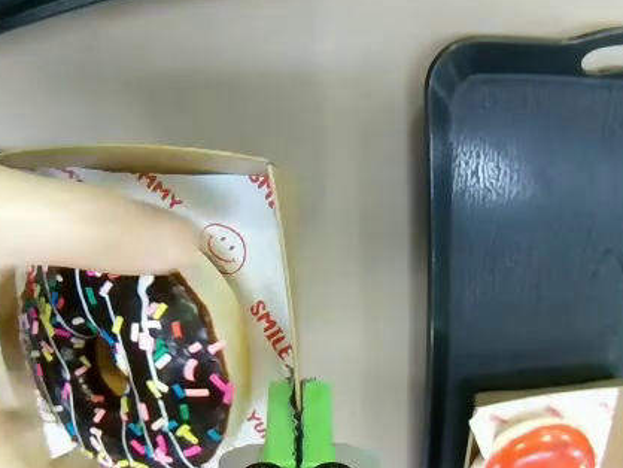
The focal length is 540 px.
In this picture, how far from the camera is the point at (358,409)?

14.2in

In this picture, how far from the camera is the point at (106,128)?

12.6in

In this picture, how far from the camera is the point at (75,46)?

12.1in

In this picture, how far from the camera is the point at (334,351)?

13.8in

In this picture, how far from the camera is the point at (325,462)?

4.4in

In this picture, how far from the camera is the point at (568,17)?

11.5in

